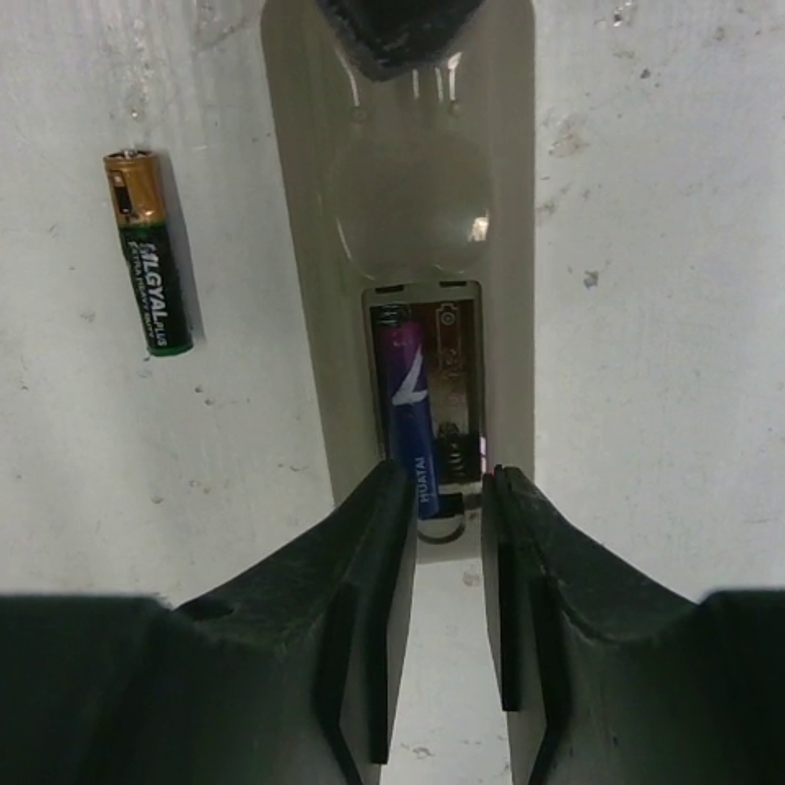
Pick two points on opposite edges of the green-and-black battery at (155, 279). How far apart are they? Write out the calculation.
Real size ≈ 4.3 cm
Endpoints: (129, 149), (171, 356)
Size in pixels = √((171 - 129)² + (356 - 149)²) = 211 px
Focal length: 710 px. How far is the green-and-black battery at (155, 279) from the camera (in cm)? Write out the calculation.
Distance from the camera = focal length × real size / size in pixels = 710 × 4.3 / 211 = 14.5 cm
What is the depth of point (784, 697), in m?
0.031
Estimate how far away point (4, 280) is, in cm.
15.2
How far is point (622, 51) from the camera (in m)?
0.145
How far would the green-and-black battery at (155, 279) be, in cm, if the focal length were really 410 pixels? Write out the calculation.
Distance from the camera = focal length × real size / size in pixels = 410 × 4.3 / 211 = 8.4 cm
